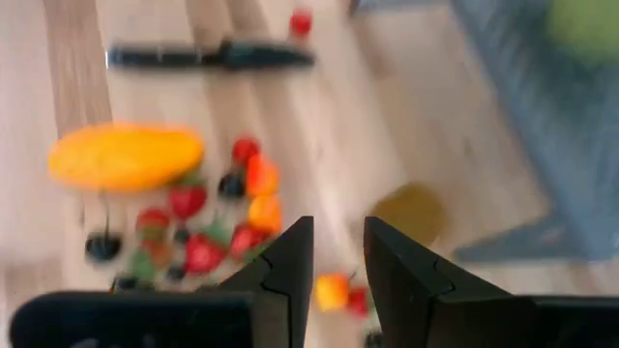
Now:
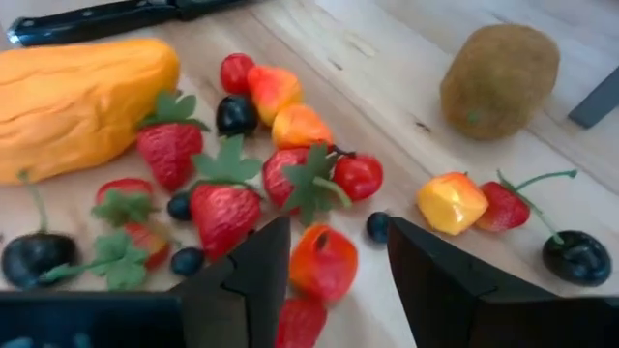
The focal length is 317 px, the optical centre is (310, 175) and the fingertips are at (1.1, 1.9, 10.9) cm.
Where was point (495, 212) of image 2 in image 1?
[353, 302]
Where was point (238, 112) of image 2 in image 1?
[233, 186]
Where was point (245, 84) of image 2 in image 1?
[245, 163]
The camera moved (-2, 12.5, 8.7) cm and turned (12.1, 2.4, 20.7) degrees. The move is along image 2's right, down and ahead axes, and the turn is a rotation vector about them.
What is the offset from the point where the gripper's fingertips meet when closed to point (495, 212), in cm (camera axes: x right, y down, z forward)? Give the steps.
Match in image 1: (353, 302)
Lens distortion: small
With the camera's turn undone = (353, 302) rotated by (-12.1, -2.4, -20.7) degrees = (403, 360)
Disparity in y = 360 - 212 = 148 px
Pixels from centre = 360 - 175 = 185 px
Depth = (focal length · move down - pixels from centre · move ahead) / disparity = (317 · 12.5 - 185 · 8.7) / 148 = (3962.5 - 1609.5) / 148 = 2353 / 148 = 15.9 cm
Right of the camera = (x - centre x) · depth / focal length = (495 - 310) · 15.9 / 317 = 9.3 cm
Down from the camera = (y - centre y) · depth / focal length = (212 - 175) · 15.9 / 317 = 1.9 cm
Offset = (right, down, depth) - fingertips = (9.3, 1.9, 15.9) - (1.1, 1.9, 10.9) = (8.2, 0.0, 5.0) cm
Between the fingers? no
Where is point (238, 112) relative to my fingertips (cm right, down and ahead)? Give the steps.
Match in image 1: (233, 186)
Lens distortion: small
With the camera's turn undone = (233, 186) rotated by (-12.1, -2.4, -20.7) degrees = (237, 284)
Disparity in y = 284 - 112 = 172 px
Pixels from centre = 284 - 175 = 109 px
Depth = (focal length · move down - pixels from centre · move ahead) / disparity = (317 · 12.5 - 109 · 8.7) / 172 = (3962.5 - 948.3) / 172 = 3014.2 / 172 = 17.5 cm
Right of the camera = (x - centre x) · depth / focal length = (238 - 310) · 17.5 / 317 = -4.0 cm
Down from the camera = (y - centre y) · depth / focal length = (112 - 175) · 17.5 / 317 = -3.5 cm
Offset = (right, down, depth) - fingertips = (-4.0, -3.5, 17.5) - (1.1, 1.9, 10.9) = (-5.1, -5.4, 6.6) cm
Between the fingers? no
